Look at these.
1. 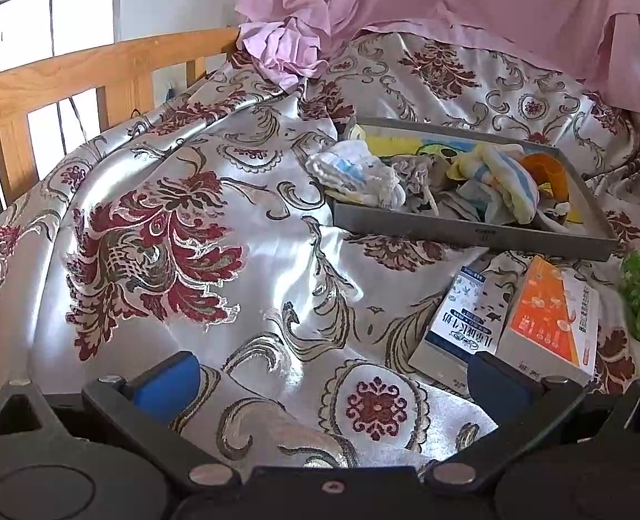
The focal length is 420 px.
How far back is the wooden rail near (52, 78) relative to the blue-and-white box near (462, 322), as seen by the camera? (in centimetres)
7.6 centimetres
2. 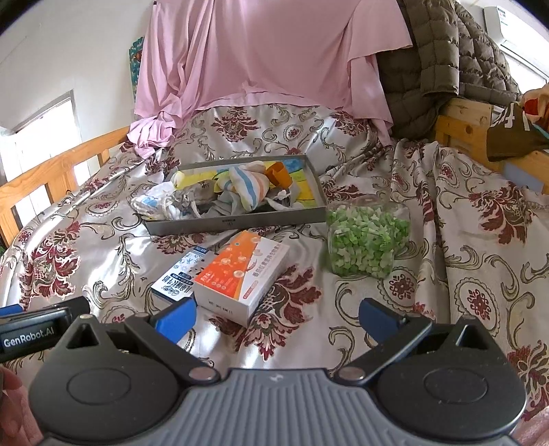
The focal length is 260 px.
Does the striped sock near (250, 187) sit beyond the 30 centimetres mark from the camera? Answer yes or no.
yes
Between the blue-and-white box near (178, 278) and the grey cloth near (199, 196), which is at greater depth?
the grey cloth
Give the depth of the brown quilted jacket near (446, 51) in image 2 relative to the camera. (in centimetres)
45.7 centimetres
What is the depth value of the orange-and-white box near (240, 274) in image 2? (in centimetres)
30.4 centimetres
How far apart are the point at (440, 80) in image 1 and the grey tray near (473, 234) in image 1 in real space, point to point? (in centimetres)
41.8 centimetres
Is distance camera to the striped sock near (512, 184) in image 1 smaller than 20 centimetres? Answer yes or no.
no
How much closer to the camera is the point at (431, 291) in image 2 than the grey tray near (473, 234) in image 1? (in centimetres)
17.2 centimetres
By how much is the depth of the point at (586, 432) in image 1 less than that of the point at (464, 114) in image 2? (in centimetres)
44.5 centimetres
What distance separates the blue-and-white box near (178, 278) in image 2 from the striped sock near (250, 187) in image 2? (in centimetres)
21.0 centimetres
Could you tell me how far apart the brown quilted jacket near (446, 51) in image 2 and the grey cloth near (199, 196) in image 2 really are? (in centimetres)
78.4 centimetres
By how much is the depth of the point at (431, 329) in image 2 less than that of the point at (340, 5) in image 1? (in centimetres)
85.3 centimetres
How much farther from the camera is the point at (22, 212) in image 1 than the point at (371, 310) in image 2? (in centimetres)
15.7 centimetres
